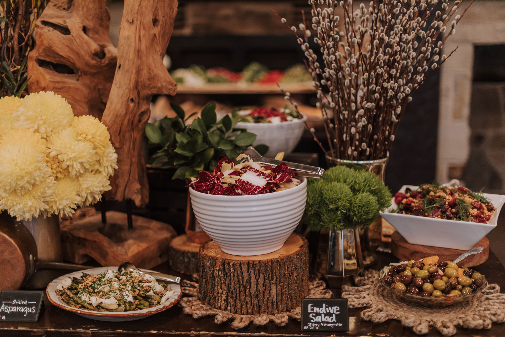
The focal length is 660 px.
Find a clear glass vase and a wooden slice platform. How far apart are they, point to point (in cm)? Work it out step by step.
Clear glass vase: pixel (377, 226), depth: about 183.3 cm
Wooden slice platform: pixel (255, 278), depth: about 154.9 cm
Gap across the image: about 35.5 cm
Depth gap = 183.3 - 154.9 = 28.4 cm
Distance = sqrt(gap across the image^2 + depth gap^2) = sqrt(35.5^2 + 28.4^2) = 45.5 cm
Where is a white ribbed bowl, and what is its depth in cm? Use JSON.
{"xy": [250, 219], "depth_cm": 148.9}
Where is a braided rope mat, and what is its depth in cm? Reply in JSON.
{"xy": [244, 320], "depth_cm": 152.0}
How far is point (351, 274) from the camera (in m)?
1.688
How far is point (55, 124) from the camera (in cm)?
159.2
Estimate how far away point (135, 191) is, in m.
1.839
